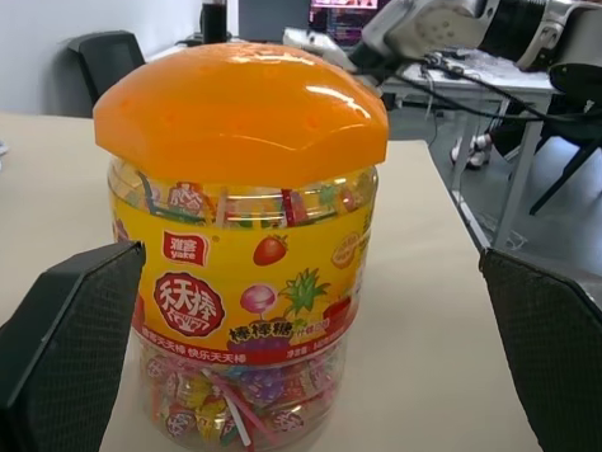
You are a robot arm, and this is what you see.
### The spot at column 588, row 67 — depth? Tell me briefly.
40.2 centimetres.

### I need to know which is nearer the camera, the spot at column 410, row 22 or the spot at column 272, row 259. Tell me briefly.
The spot at column 272, row 259, by the look of it.

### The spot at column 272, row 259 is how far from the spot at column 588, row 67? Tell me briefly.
I'd say 33.5 centimetres.

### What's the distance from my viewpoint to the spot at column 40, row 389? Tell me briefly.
About 5.8 centimetres from the camera.

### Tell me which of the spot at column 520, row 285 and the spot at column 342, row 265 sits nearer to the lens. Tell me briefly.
Looks like the spot at column 520, row 285.

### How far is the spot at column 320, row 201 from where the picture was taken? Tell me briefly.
Roughly 21.2 centimetres.

